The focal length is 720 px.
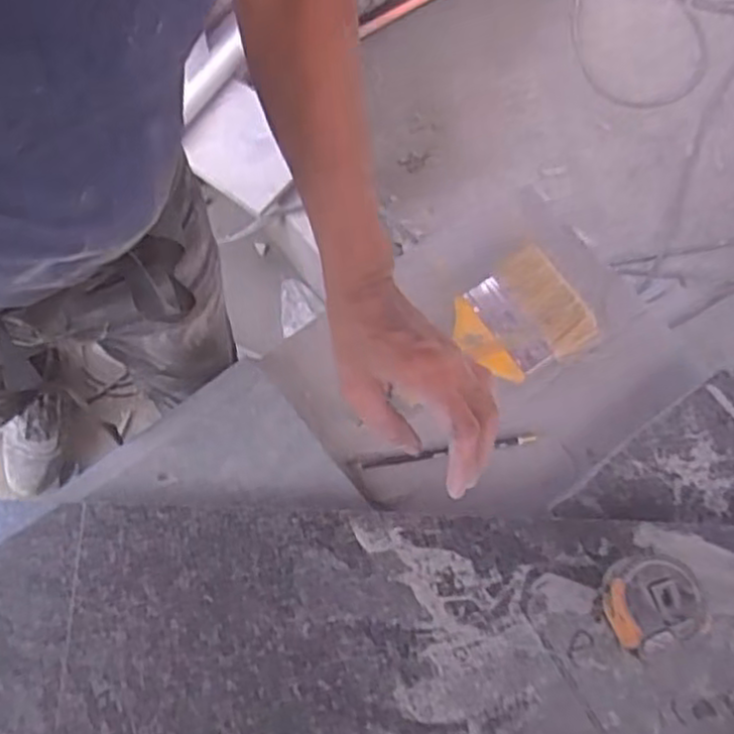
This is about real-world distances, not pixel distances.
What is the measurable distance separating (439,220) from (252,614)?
1.30 meters

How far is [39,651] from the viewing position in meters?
0.55

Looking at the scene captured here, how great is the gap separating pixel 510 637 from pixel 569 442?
19.1 cm

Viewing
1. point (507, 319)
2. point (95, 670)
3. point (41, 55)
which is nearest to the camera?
point (41, 55)

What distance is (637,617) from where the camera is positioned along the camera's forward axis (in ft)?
1.84

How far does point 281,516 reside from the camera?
1.959ft

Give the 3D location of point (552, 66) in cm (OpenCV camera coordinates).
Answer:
(45.0, -74.0, 183.3)

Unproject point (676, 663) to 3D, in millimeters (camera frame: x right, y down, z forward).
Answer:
(241, 233, 588)

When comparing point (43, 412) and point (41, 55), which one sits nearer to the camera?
point (41, 55)

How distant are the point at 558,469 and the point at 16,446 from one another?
104.4 cm

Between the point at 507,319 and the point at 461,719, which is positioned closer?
the point at 461,719

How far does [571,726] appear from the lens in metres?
0.57

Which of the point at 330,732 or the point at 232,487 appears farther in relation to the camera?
the point at 232,487

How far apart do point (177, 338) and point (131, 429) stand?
798 millimetres

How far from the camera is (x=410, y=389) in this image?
488 mm

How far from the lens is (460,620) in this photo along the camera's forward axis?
583 mm

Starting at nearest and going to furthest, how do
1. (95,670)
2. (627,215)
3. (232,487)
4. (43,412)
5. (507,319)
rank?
(95,670)
(232,487)
(507,319)
(43,412)
(627,215)

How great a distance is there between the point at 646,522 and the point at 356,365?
29.8 cm

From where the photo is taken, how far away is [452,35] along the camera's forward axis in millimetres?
1878

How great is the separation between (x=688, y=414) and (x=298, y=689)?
0.41m

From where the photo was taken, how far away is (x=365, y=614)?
1.902ft

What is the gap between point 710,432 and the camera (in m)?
0.67

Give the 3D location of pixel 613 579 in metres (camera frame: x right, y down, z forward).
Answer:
(0.189, 0.164, 0.575)
